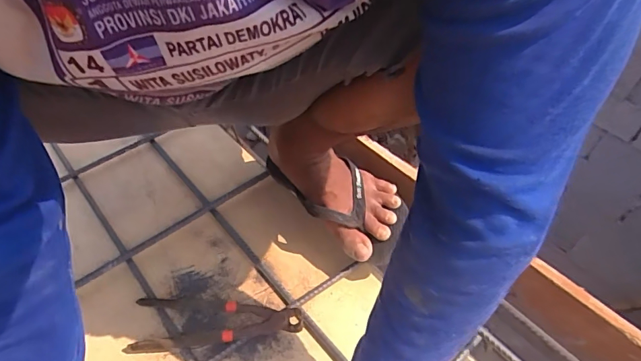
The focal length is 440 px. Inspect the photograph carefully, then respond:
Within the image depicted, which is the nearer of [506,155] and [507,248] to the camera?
[506,155]

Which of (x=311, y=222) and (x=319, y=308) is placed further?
(x=311, y=222)

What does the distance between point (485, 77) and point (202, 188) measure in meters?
0.560

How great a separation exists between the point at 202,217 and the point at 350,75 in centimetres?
40.6

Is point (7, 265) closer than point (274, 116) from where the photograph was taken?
Yes

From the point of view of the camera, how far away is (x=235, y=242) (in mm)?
654

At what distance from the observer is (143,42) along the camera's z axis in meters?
0.240

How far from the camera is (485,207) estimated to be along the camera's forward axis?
0.279 metres

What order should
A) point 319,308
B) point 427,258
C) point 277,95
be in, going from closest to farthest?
point 427,258 → point 277,95 → point 319,308

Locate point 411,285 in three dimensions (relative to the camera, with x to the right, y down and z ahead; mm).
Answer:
(68, 79, 332)

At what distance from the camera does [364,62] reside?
1.118ft

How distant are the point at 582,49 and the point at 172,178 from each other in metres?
0.643

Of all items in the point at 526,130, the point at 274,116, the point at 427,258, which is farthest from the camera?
the point at 274,116

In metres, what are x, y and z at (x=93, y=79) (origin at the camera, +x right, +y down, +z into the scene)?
(-0.137, -0.061, 0.260)

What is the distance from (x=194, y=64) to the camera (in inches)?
10.19

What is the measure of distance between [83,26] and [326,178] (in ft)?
1.351

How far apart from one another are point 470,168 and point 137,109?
1.187 ft

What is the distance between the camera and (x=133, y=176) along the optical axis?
731 millimetres

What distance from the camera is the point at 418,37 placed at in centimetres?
30.0

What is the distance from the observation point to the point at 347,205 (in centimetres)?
60.0

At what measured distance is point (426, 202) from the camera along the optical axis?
1.046ft

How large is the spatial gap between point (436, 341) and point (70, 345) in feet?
0.955

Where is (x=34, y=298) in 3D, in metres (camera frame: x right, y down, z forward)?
(-0.214, 0.088, 0.315)
